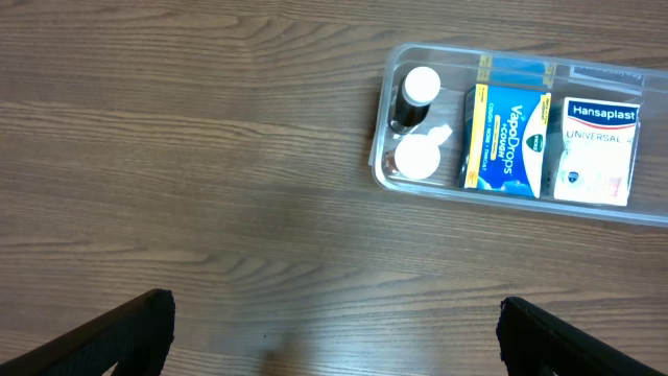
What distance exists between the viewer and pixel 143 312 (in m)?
0.08

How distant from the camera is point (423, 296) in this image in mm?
404

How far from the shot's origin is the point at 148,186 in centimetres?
40.6

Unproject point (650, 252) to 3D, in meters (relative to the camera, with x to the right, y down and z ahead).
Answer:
(0.372, 0.075, 0.396)

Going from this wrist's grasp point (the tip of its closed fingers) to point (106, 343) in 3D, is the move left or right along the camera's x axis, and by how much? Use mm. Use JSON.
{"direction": "left", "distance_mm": 46}

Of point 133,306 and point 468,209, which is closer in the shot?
point 133,306

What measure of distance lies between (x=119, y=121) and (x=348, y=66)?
282mm

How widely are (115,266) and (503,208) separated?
0.47 meters

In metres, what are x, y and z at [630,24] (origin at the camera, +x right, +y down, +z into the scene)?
(0.342, -0.190, 0.389)

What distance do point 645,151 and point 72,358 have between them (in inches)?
20.98

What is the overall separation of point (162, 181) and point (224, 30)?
0.19m

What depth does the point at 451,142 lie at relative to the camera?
39.8cm

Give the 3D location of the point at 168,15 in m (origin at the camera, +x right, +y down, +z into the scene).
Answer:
(-0.198, -0.207, 0.400)

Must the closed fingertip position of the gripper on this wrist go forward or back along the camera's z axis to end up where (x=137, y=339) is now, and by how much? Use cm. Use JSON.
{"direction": "back", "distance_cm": 1.7}

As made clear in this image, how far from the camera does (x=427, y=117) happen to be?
1.305ft

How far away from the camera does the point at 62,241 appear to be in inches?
16.16

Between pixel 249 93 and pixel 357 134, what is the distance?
0.446 ft

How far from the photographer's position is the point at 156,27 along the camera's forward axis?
0.40 meters

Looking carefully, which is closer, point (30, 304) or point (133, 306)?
point (133, 306)

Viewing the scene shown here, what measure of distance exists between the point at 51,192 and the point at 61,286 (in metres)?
0.12

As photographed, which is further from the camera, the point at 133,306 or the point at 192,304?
the point at 192,304

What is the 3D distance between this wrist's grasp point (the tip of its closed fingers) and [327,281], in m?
0.32

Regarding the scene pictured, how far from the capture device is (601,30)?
390 millimetres

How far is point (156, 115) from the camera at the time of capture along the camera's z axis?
40.4 centimetres

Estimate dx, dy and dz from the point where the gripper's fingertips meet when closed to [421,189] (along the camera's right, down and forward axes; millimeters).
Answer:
(78, -33, 209)
